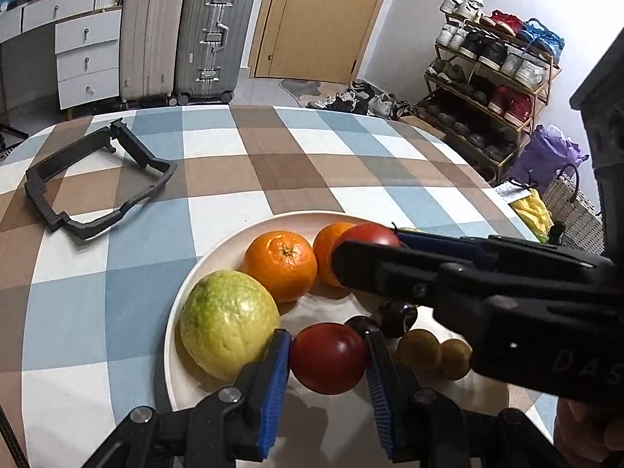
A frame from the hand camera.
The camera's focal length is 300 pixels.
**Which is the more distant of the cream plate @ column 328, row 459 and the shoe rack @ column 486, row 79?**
the shoe rack

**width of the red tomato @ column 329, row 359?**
3.0 centimeters

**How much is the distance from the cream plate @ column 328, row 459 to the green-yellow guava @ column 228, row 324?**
8.3 centimeters

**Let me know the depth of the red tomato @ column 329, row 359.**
10.5 centimeters

